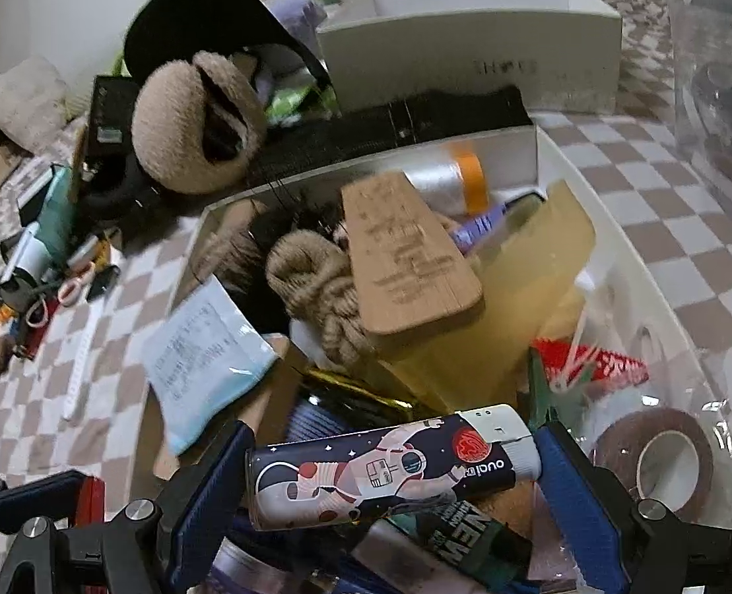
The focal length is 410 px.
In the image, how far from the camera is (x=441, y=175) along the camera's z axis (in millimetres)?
267

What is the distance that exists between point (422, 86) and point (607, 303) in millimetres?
289

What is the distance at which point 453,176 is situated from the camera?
0.26m

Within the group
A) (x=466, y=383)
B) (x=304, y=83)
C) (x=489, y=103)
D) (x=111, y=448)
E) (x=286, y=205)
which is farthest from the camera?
(x=304, y=83)

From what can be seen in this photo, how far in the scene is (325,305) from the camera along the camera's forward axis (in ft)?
0.56

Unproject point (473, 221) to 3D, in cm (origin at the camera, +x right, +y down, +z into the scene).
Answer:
(6.1, -4.4, 22.3)

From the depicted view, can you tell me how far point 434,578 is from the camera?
0.12m

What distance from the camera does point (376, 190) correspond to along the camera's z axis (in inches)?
9.38

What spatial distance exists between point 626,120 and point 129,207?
1.699ft

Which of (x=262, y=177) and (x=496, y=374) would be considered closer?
(x=496, y=374)

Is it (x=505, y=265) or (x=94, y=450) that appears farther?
(x=94, y=450)

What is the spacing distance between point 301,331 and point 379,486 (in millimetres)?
114

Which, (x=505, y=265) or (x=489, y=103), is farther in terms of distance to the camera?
(x=489, y=103)

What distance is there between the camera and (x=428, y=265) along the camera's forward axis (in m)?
0.15

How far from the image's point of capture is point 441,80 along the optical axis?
0.36 m

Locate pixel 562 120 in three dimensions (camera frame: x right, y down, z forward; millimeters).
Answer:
(192, -180, 346)

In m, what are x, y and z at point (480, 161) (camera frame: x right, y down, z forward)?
(0.084, -0.102, 0.285)

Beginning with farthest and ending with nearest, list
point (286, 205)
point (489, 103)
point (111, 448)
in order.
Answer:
1. point (489, 103)
2. point (286, 205)
3. point (111, 448)

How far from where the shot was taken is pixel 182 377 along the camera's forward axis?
7.09 inches

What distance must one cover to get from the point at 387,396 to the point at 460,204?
151 millimetres

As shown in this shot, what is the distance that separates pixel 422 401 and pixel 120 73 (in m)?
0.60

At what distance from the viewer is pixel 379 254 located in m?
0.17

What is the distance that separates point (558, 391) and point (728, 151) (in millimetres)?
278
